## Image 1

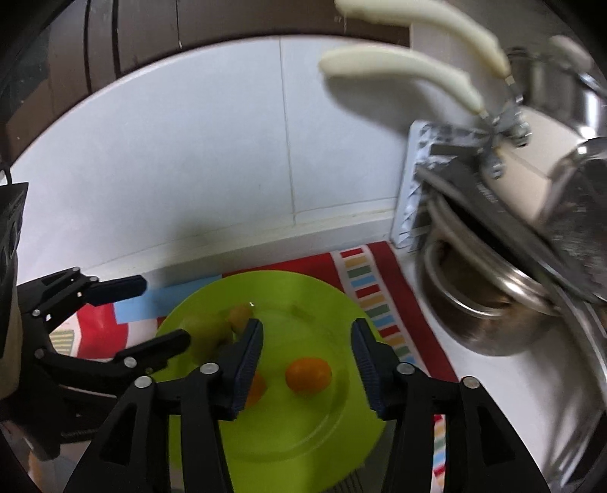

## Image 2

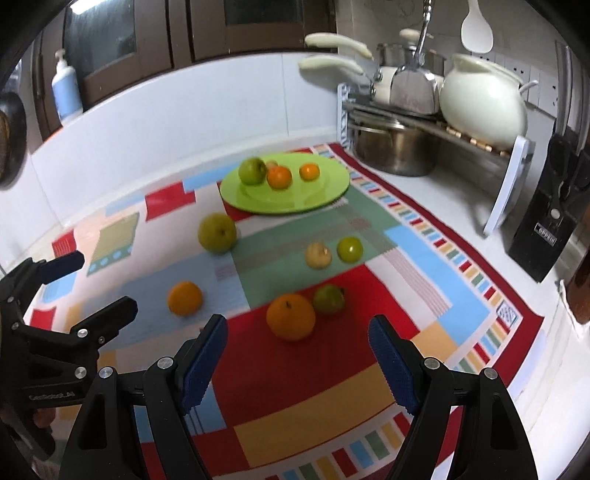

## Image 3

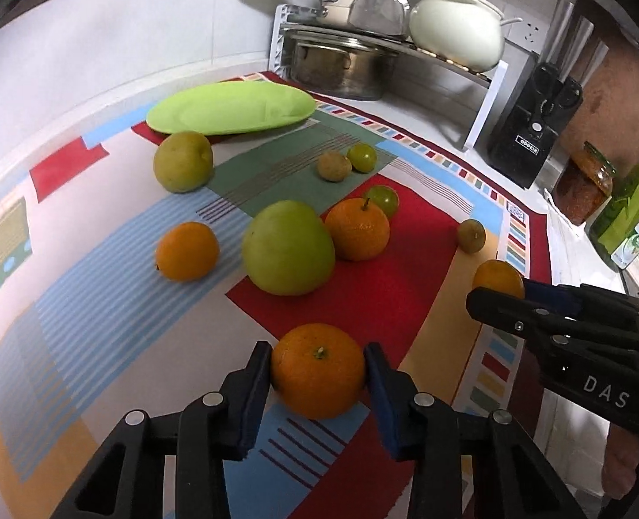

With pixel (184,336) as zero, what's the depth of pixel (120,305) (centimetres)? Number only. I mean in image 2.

-8.5

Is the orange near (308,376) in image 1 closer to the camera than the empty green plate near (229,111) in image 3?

yes

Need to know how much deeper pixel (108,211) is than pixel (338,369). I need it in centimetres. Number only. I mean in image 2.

18.0

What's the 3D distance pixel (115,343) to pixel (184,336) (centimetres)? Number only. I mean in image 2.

9.7

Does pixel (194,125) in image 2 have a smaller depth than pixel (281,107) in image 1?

no

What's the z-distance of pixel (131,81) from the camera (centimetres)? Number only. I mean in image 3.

25.8

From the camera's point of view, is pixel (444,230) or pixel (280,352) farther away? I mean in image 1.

pixel (280,352)

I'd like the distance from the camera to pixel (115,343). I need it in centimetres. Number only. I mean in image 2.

18.0

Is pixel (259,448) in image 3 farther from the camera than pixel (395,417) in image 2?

no

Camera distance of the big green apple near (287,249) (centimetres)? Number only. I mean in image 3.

12.2

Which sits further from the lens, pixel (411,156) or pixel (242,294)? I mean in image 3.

pixel (411,156)

